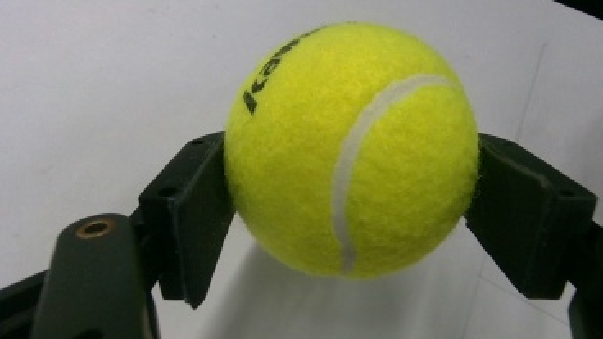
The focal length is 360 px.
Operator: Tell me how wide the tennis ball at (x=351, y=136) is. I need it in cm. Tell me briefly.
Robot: Close to 6.3 cm.
